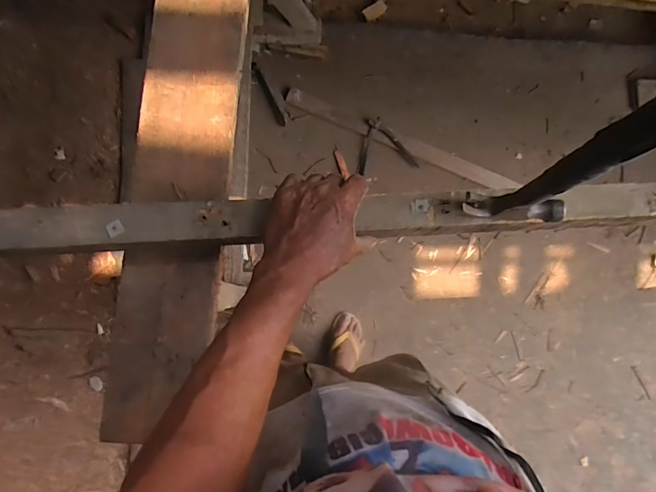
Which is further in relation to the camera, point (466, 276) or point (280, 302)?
point (466, 276)

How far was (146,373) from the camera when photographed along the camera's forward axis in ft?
1.52

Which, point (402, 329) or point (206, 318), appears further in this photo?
point (402, 329)

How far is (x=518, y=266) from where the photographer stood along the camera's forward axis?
1.28 meters

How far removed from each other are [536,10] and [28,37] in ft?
5.02

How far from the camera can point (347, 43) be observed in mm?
1245

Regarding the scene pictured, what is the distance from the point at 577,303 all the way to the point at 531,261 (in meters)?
0.20

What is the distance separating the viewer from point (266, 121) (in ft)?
3.94

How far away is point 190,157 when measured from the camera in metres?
0.48

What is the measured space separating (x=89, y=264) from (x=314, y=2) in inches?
40.54

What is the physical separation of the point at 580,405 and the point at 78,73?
1.75 m

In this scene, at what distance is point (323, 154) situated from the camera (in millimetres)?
1227

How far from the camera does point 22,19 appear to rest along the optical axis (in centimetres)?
106.8

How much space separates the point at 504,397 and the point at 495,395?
0.03 meters

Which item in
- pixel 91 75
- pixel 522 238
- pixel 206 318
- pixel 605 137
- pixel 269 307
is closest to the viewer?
pixel 605 137

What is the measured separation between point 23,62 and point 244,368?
120.3cm

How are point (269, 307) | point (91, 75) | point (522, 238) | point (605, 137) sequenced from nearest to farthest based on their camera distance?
point (605, 137) < point (269, 307) < point (91, 75) < point (522, 238)

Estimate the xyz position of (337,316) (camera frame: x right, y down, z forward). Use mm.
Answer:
(29, 211, 1217)

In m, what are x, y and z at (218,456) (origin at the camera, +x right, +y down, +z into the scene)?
(-0.077, 0.149, 0.288)

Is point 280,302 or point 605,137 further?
point 280,302

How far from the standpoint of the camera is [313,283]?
14.99 inches

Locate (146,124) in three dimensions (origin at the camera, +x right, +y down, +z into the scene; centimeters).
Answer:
(-21.3, -14.3, 47.8)

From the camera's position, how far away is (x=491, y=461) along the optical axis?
382 mm
